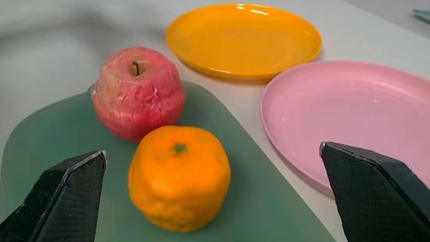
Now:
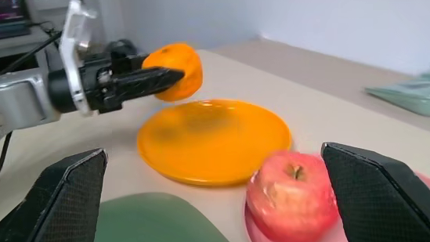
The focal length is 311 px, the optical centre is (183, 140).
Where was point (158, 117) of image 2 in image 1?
[189, 13]
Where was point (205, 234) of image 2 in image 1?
[222, 118]
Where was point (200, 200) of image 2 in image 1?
[221, 91]
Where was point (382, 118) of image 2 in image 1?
[423, 41]
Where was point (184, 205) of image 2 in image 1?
[205, 93]
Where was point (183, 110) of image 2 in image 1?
[216, 9]
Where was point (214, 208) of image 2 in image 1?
[233, 99]
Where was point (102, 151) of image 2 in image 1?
on the gripper
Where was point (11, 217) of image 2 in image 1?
on the gripper
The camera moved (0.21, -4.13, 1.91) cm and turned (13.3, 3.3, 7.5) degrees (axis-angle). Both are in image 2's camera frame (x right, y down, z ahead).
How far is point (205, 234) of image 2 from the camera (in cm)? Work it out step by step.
Same point in image 1: (222, 118)
Lens distortion: small
Without the rotation = (222, 118) rotated by (-13.3, -3.3, -7.5) degrees = (206, 187)
Shift in y = 187 − 234 = -47 px
Pixels from centre = 187 − 140 = 47 px
Depth = (focal length × move down − pixels from centre × move ahead) ÷ shift = (311 × (-4.13) − 47 × 1.91) ÷ (-47) = (-1284.43 − 89.77) ÷ (-47) = -1374.2 ÷ (-47) = 29.2 cm
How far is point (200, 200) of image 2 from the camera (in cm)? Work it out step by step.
Same point in image 1: (221, 91)
Lens distortion: small
Without the rotation = (221, 91) rotated by (-13.3, -3.3, -7.5) degrees = (201, 160)
Shift in y = 160 − 200 = -40 px
Pixels from centre = 160 − 140 = 20 px
Depth = (focal length × move down − pixels from centre × move ahead) ÷ shift = (311 × (-4.13) − 20 × 1.91) ÷ (-40) = (-1284.43 − 38.2) ÷ (-40) = -1322.63 ÷ (-40) = 33.1 cm
